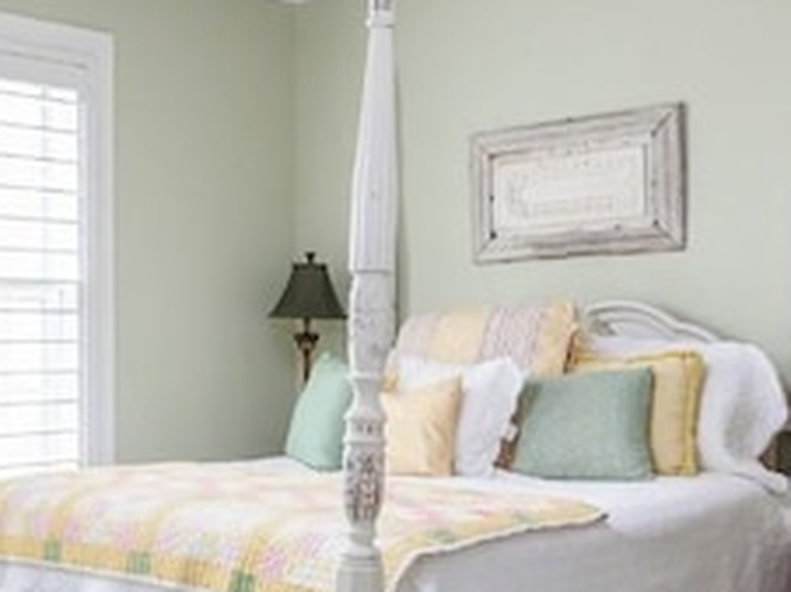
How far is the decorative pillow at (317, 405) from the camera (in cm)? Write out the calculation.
Endpoints: (328, 353), (312, 470)
Real span ~ 35.8 cm
Span in pixels = sqrt((328 - 312)**2 + (470 - 353)**2) = 118 px
Focal length ~ 1420 px
Depth = focal length * real span / span in pixels = 1420 * 35.8 / 118 = 430.8 cm
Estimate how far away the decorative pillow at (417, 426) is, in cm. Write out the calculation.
Endpoints: (436, 377), (435, 477)
Real span ~ 28.1 cm
Span in pixels = sqrt((436 - 435)**2 + (477 - 377)**2) = 100 px
Depth = focal length * real span / span in pixels = 1420 * 28.1 / 100 = 399.0 cm
